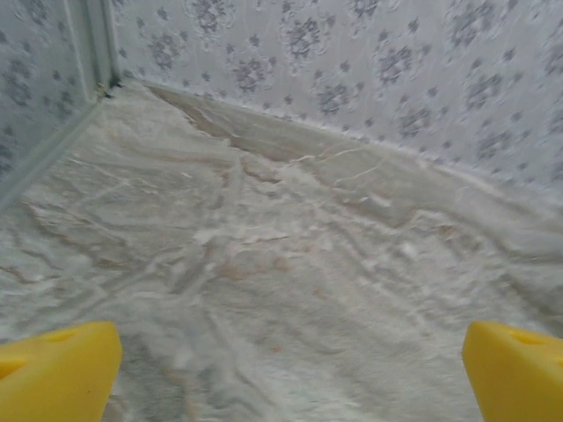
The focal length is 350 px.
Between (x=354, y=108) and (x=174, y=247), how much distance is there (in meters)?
0.305

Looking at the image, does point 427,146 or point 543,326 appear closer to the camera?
point 543,326

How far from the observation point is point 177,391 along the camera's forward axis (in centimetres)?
22.6

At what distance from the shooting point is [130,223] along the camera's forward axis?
0.999 feet

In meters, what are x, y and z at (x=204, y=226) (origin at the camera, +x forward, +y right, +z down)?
(0.320, -0.075, 0.014)

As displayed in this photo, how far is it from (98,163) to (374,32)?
33.6cm

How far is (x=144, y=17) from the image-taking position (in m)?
0.424

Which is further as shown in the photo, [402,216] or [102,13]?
[102,13]

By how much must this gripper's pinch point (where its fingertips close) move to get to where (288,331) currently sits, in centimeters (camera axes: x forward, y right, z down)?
(17.7, 0.0, 5.9)

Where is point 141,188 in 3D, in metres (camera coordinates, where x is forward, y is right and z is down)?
(0.333, -0.140, -0.022)

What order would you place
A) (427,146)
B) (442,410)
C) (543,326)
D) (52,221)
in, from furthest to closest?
(427,146)
(543,326)
(52,221)
(442,410)

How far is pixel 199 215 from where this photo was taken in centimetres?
32.6

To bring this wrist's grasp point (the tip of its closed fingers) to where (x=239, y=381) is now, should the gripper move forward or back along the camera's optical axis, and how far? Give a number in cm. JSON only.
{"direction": "forward", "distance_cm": 14.5}

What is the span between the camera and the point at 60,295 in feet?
0.821

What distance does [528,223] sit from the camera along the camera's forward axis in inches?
16.93

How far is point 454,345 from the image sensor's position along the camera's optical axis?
0.959ft

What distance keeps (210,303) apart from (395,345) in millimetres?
154

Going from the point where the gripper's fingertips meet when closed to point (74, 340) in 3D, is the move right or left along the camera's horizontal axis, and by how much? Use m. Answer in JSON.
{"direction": "left", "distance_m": 0.049}

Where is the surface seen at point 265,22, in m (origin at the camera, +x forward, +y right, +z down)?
(0.408, -0.024, -0.225)

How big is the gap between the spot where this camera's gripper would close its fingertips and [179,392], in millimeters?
173

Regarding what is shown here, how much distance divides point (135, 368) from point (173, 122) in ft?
0.921

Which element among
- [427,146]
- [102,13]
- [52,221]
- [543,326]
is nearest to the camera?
[52,221]

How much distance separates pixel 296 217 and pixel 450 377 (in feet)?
0.631

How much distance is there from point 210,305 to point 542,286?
34.3 cm

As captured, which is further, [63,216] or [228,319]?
[63,216]

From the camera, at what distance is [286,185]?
37.9 centimetres

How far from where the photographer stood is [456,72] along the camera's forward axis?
41.4 centimetres
